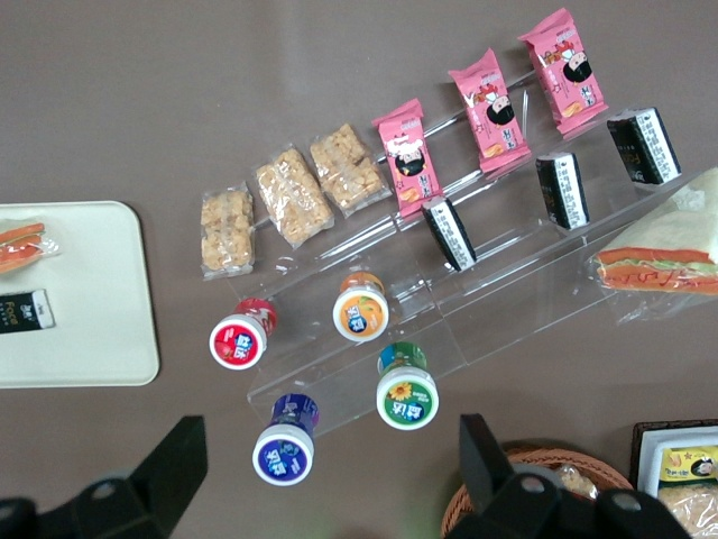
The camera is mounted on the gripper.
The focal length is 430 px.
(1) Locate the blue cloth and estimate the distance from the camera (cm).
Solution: no blue cloth in this image
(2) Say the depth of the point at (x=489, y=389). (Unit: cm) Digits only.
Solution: 62.6
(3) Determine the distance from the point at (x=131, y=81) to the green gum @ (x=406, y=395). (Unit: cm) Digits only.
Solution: 50.9
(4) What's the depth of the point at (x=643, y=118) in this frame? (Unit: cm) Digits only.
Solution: 40.9
